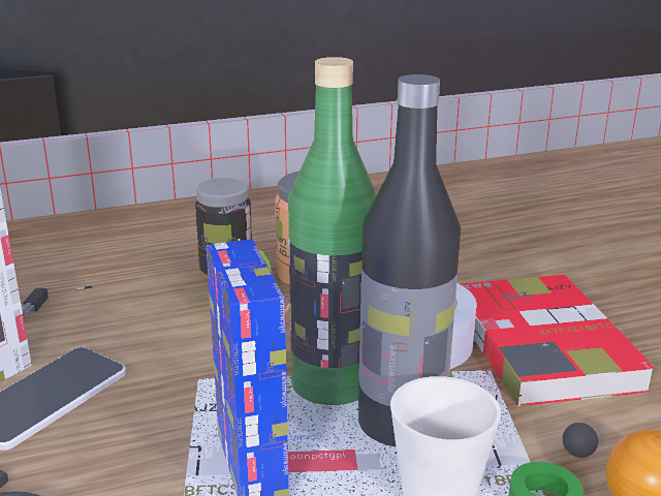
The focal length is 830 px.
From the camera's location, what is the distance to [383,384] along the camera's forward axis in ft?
2.221

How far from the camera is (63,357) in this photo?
80.3 centimetres

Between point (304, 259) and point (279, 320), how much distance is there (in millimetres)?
137

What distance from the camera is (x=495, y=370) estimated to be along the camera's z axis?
80.2cm

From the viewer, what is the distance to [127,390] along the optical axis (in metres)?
0.769

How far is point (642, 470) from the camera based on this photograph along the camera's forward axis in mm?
597

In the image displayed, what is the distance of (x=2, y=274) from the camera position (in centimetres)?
74.7

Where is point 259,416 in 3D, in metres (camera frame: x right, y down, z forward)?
(-0.051, 0.121, 0.595)

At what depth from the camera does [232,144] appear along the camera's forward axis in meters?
1.191

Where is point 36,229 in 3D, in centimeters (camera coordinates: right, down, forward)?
(-39.1, -2.4, 109.4)

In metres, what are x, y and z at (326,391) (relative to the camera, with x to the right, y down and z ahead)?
(-0.003, 0.128, 0.744)

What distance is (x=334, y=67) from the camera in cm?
64.1

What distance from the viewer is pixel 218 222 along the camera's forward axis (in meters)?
0.932

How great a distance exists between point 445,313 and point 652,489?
0.624 feet

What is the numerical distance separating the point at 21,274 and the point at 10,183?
18.2 cm

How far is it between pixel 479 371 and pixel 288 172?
21.13 inches
